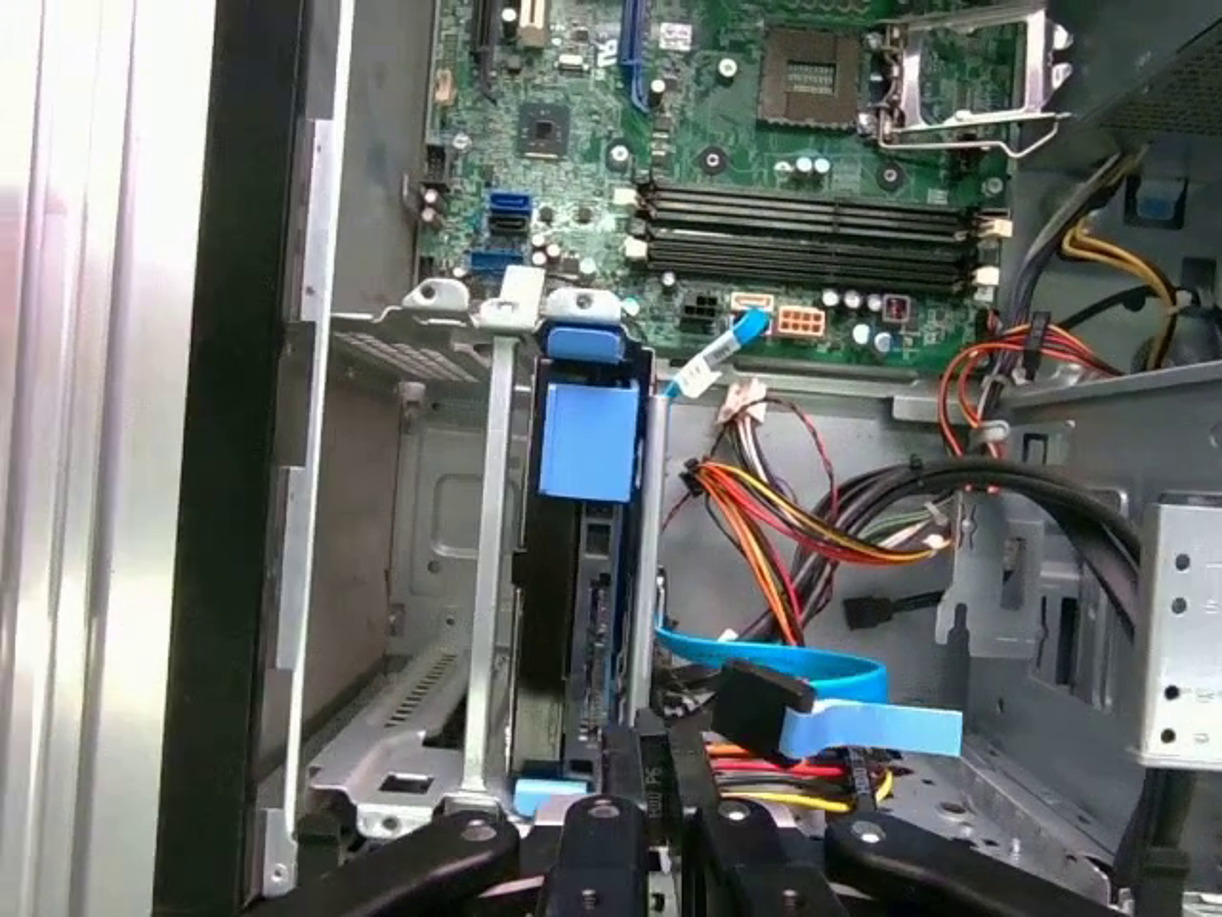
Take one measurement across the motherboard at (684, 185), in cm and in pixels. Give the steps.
Real span: about 24.2 cm
Edges: (419, 185), (1007, 185)
Apparent span = 1007 - 419 = 588 px
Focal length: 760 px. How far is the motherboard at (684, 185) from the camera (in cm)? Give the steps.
Distance from the camera = focal length * real span / apparent span = 760 * 24.2 / 588 = 31.3 cm
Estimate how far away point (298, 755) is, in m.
0.17
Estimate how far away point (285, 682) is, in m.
0.17
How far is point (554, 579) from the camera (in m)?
0.18
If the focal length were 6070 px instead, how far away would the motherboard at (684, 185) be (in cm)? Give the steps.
Distance from the camera = focal length * real span / apparent span = 6070 * 24.2 / 588 = 249.8 cm
